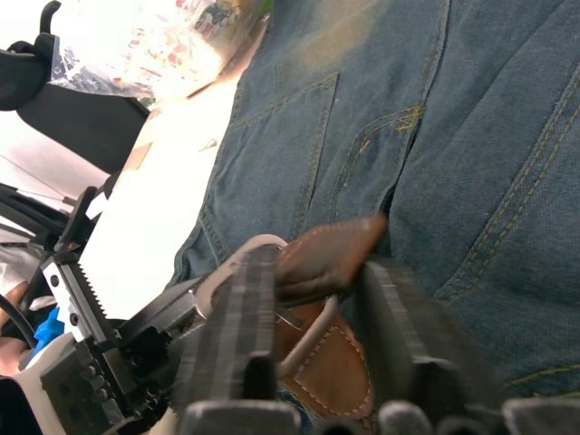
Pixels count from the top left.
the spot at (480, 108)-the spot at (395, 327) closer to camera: spot at (395, 327)
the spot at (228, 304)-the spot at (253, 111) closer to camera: spot at (228, 304)
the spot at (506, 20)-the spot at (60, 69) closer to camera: spot at (506, 20)
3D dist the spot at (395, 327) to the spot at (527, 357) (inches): 3.0
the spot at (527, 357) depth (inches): 4.4
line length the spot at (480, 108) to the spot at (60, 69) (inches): 25.0
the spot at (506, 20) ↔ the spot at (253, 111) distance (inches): 9.3
